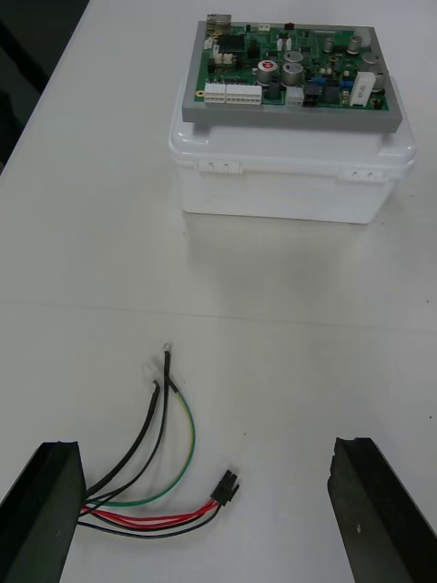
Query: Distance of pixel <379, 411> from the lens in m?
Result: 0.334
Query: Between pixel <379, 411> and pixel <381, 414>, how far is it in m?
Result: 0.003
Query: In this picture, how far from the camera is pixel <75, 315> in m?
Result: 0.381
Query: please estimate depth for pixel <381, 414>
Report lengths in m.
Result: 0.333
